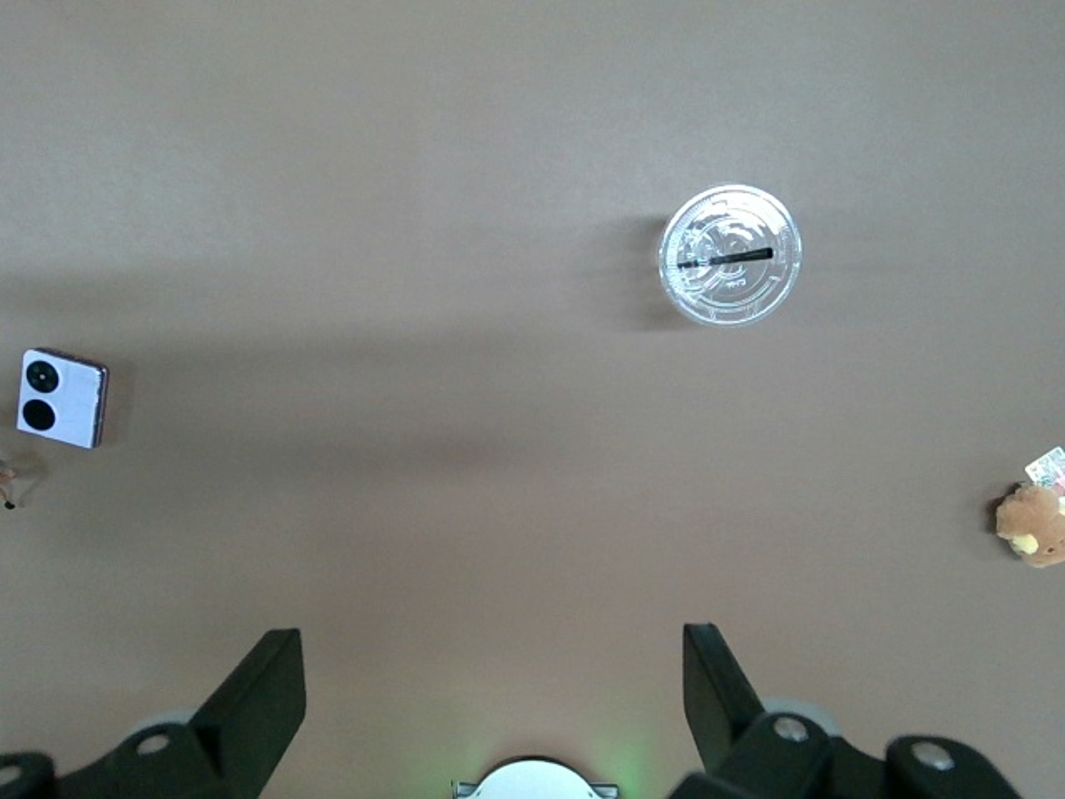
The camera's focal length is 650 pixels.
[request] Would the phone at pixel (x=60, y=400) make it through a 65 mm-wide passage?
[reply] no
